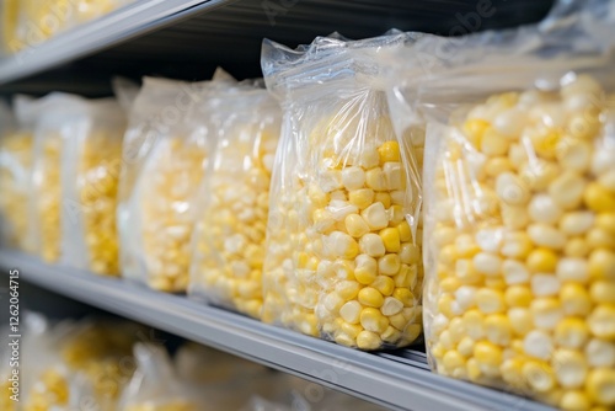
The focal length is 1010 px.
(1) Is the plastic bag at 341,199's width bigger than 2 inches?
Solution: Yes.
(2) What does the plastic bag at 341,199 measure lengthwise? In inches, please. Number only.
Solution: 6.1
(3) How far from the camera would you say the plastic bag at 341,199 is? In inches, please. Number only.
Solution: 20.1
